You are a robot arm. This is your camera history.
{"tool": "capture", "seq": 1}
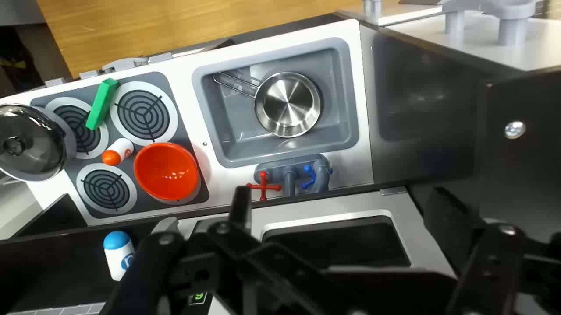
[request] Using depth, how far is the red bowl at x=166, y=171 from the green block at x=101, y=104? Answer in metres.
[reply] 0.152 m
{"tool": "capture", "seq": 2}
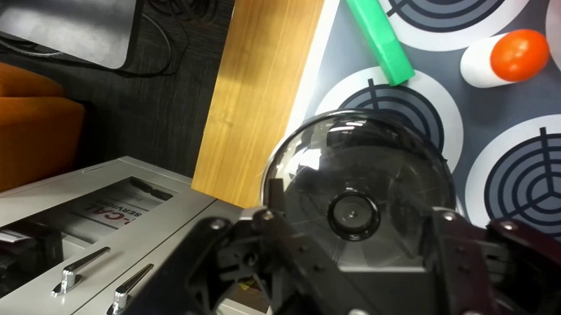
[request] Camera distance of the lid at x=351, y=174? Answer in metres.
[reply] 0.182 m
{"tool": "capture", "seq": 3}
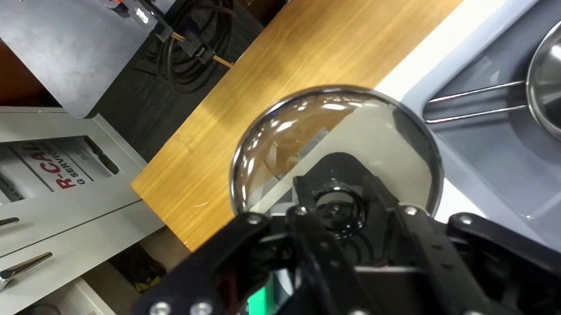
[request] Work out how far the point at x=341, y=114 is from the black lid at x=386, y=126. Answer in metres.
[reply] 0.027 m
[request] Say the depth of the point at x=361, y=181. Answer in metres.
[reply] 0.183 m
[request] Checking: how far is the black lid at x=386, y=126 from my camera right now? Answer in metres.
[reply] 0.185 m
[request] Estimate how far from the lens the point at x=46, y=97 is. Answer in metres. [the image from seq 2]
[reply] 1.046 m
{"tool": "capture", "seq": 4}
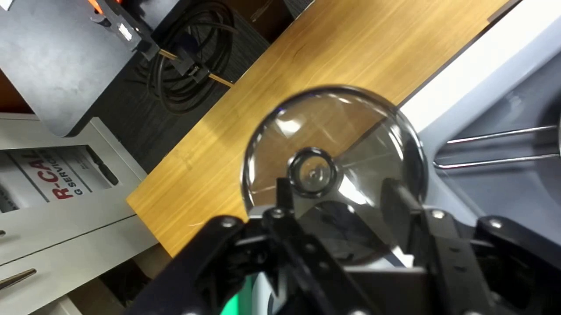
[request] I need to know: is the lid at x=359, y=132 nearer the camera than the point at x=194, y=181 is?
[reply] yes
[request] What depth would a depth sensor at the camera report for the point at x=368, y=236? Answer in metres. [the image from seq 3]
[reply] 0.172 m
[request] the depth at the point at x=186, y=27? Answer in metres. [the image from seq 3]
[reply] 0.400 m
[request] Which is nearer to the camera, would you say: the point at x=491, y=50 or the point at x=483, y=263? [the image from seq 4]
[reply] the point at x=483, y=263
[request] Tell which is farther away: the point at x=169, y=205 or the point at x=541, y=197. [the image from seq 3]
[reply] the point at x=169, y=205
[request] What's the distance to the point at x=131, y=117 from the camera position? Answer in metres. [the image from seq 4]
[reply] 1.216 m
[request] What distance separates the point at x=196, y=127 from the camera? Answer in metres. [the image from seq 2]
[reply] 1.207 m
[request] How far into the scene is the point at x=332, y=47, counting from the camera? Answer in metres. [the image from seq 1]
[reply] 0.490 m
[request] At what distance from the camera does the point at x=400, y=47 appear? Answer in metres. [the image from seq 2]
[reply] 0.217 m
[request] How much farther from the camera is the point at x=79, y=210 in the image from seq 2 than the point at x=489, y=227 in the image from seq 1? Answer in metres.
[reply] 0.928 m
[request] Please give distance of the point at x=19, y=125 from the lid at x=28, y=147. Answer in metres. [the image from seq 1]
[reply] 0.036 m
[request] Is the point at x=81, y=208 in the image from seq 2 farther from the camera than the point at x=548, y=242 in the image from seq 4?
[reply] yes
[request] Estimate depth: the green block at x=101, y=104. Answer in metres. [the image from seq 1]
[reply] 0.525 m
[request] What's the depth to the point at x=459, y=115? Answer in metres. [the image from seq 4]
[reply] 0.178 m
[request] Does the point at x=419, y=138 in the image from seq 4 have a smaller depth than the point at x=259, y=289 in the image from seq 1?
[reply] no
